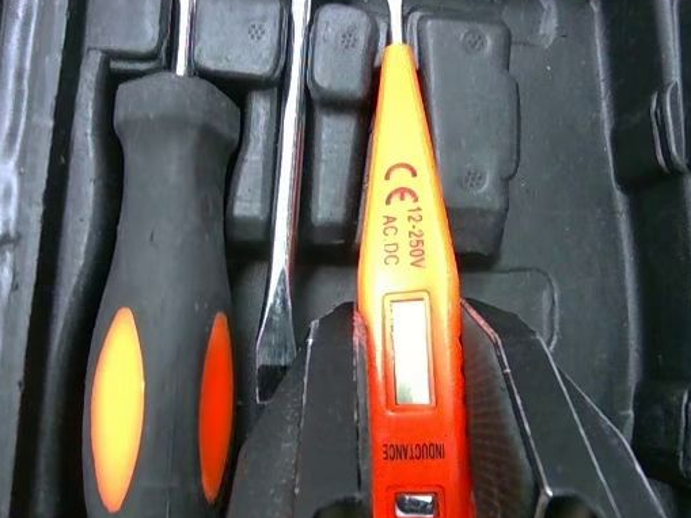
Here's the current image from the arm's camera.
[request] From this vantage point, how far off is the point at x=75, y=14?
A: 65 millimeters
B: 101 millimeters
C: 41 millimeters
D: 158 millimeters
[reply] B
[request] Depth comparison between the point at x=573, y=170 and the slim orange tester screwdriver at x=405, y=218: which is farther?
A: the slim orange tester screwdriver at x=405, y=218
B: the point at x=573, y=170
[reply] B
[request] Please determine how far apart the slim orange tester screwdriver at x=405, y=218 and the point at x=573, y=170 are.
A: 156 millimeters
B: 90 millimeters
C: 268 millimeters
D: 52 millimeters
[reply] D
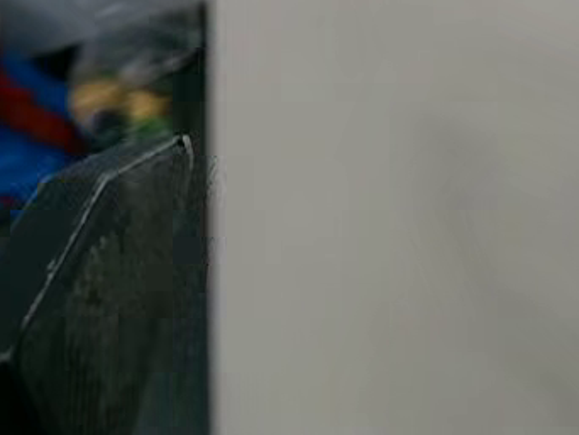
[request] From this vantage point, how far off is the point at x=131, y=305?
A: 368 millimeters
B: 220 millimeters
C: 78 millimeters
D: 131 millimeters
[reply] C
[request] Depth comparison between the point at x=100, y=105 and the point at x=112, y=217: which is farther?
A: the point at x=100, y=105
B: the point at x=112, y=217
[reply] A
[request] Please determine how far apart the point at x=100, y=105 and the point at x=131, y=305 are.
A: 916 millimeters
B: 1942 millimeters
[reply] A
